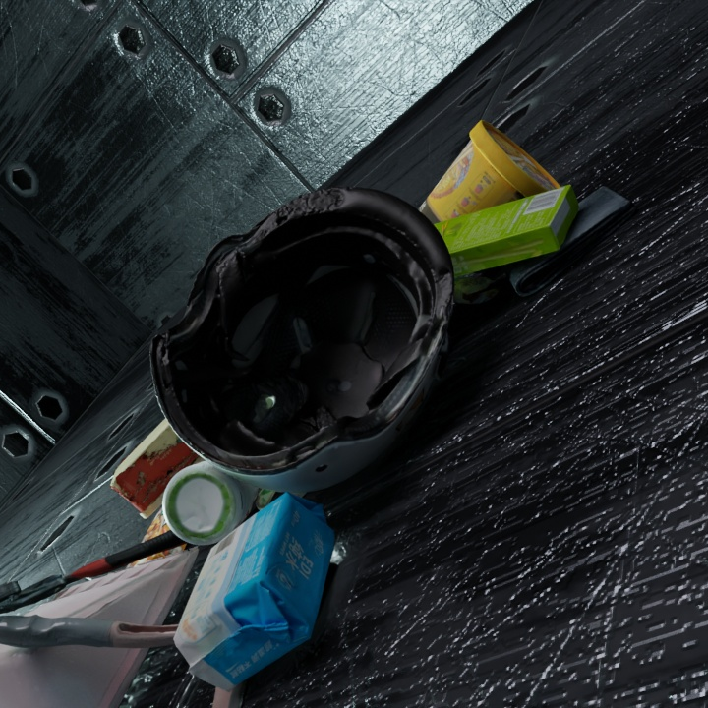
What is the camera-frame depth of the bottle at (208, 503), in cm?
83.9
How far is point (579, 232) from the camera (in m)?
0.790
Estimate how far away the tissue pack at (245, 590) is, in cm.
64.2
